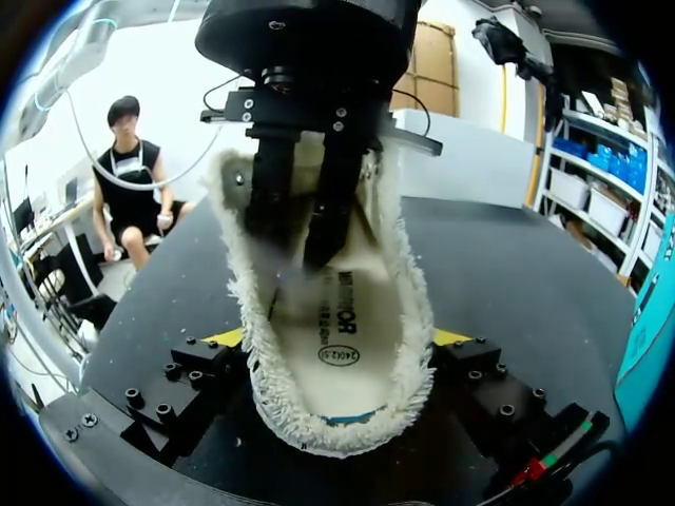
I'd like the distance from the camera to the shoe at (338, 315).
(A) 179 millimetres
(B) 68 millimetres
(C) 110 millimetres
(C) 110 millimetres

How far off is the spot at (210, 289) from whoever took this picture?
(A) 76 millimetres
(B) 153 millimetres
(B) 153 millimetres

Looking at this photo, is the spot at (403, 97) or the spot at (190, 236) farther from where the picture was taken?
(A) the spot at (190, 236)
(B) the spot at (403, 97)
(B) the spot at (403, 97)

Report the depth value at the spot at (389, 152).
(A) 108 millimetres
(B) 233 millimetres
(A) 108 millimetres

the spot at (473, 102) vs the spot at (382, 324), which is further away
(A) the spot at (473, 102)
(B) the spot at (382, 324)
(A) the spot at (473, 102)

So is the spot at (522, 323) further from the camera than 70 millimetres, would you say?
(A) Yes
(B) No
(A) Yes

